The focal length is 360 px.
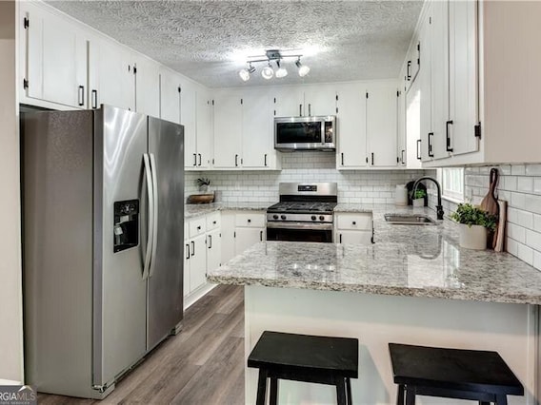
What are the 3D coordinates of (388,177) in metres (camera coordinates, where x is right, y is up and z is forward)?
(1.46, 0.31, 4.40)

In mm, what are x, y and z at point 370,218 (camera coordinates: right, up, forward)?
(1092, -172, 3910)

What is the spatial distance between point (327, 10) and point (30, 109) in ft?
6.77

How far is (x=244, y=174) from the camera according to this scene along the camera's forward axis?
4861 millimetres

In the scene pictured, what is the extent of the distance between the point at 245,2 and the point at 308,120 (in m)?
2.05

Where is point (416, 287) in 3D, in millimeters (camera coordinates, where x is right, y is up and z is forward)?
(492, -286, 1195)

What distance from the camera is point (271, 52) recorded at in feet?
10.3

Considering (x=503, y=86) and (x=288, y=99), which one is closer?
(x=503, y=86)

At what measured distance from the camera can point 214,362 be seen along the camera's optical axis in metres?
2.54

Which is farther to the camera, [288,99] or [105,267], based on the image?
[288,99]

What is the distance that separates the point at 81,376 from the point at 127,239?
33.3 inches

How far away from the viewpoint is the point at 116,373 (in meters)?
2.27

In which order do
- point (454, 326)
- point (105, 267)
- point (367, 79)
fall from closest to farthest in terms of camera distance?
point (454, 326), point (105, 267), point (367, 79)

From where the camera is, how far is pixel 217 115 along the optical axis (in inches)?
182

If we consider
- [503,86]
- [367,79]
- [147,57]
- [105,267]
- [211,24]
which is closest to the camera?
[503,86]

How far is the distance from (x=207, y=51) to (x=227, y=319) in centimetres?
242

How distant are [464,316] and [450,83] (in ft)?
3.25

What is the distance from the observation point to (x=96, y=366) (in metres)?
2.15

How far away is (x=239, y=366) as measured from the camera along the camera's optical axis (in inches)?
97.5

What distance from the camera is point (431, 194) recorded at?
12.4 ft

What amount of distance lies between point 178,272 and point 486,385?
2402 millimetres

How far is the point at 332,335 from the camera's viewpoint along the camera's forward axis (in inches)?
58.8

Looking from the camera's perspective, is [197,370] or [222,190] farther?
[222,190]
